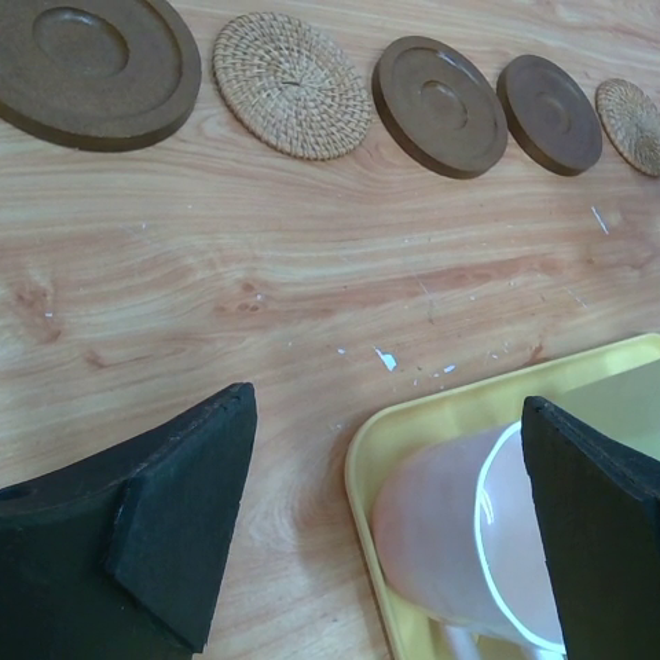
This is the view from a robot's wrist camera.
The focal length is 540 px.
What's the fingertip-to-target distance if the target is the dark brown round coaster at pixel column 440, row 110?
289 mm
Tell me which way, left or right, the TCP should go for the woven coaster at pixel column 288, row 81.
Left
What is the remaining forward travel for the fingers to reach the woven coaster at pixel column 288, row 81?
236 mm
